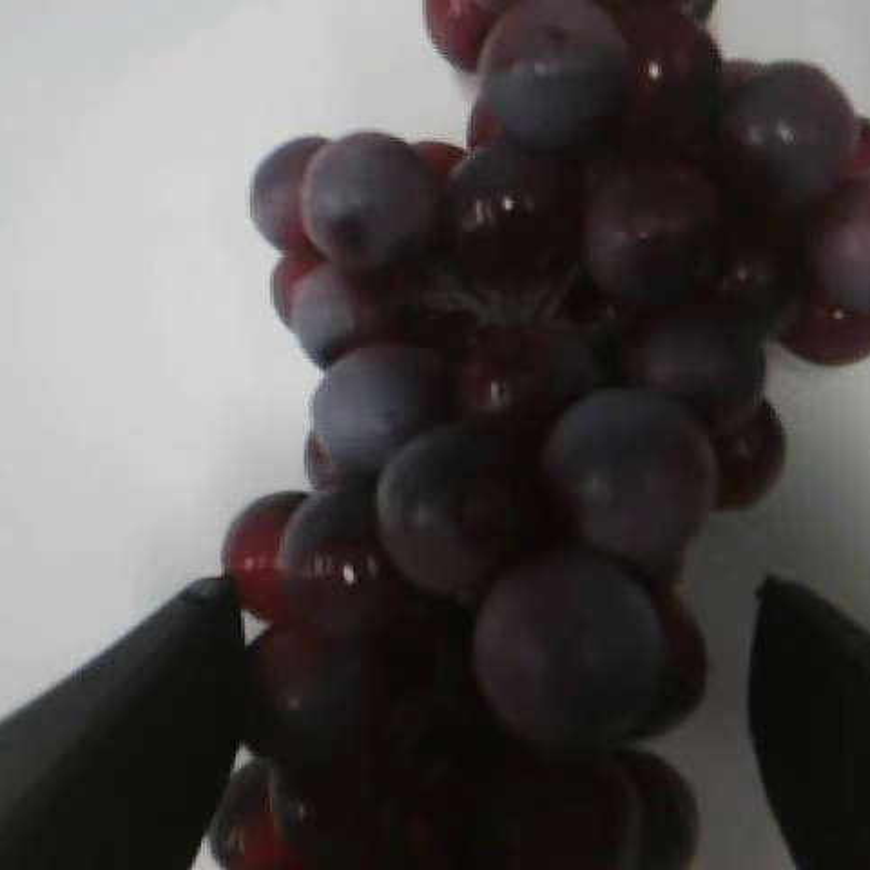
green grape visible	No
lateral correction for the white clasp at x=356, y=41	Can't see any white clasp
